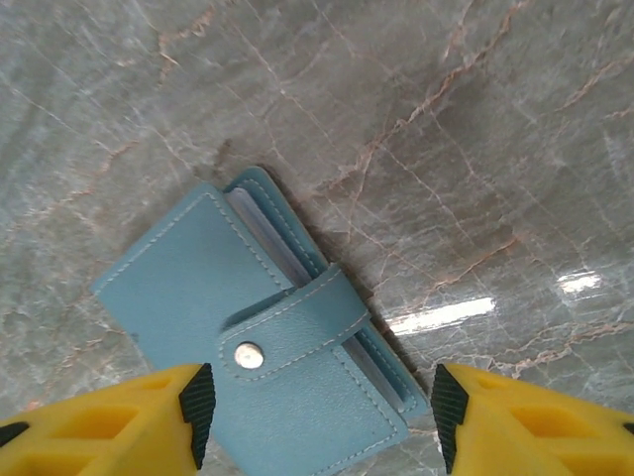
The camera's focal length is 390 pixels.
To get my fingers lined up with the card holder located at (196,290), which way and how far do I move sideways, in cm? A rough figure will do. 4 cm left.
How much farther forward along the gripper's pointing direction is the card holder located at (196,290) than the fingertips, in cm? A rough figure will do. 4 cm or so.
